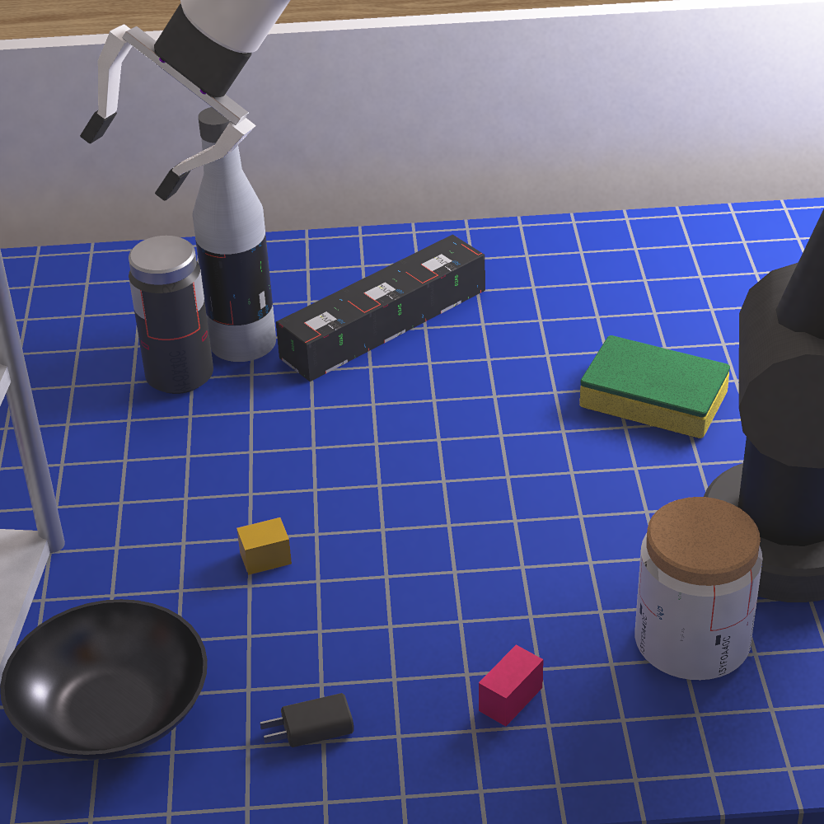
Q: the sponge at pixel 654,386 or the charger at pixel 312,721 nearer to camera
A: charger
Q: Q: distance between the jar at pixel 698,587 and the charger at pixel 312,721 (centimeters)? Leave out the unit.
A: 28
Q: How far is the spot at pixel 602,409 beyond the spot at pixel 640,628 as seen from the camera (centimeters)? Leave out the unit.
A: 23
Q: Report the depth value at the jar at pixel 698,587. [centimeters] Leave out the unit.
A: 117
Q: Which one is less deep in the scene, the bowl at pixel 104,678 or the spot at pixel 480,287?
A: bowl at pixel 104,678
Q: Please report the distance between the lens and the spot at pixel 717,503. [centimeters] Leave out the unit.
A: 121
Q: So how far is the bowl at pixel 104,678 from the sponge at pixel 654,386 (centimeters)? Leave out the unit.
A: 51
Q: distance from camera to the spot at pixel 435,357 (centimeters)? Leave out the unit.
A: 153
